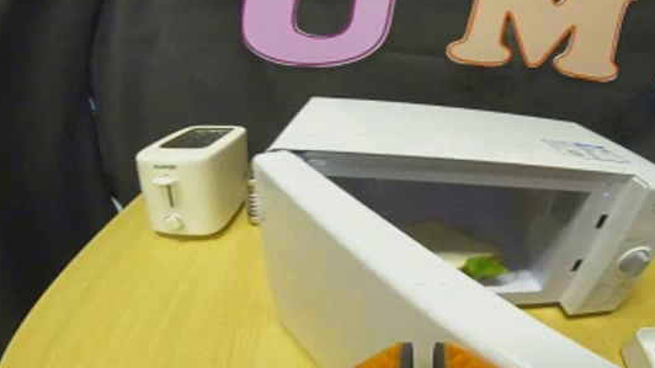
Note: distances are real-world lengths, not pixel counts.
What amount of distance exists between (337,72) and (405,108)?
0.231 m

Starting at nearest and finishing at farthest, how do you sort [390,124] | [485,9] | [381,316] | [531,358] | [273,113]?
[531,358], [381,316], [390,124], [485,9], [273,113]

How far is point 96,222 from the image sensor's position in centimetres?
75.4

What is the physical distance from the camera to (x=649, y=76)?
1.870 feet

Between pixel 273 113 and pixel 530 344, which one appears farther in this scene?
pixel 273 113

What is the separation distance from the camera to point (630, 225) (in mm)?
289

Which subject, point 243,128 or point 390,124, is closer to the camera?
point 390,124

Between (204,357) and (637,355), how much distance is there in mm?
461

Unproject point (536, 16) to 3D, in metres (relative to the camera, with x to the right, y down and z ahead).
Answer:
(0.343, -0.345, 0.562)

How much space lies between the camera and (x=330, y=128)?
0.355 metres

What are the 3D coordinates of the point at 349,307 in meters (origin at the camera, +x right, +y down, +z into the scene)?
(0.010, 0.079, 0.213)

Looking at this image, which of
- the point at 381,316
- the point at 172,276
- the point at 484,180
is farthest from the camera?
the point at 172,276

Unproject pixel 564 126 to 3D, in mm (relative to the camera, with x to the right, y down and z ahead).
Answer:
(309, -94, 449)

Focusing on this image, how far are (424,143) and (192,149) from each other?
0.358 meters

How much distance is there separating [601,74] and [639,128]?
0.175 meters

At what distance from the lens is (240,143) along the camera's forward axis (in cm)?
64.7

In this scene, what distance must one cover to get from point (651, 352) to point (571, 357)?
371mm

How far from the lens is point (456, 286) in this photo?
0.155 m

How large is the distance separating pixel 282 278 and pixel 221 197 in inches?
11.48

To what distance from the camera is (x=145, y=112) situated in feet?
2.283

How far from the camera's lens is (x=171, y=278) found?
18.68 inches

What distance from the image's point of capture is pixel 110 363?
1.067ft

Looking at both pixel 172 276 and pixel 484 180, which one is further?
pixel 172 276
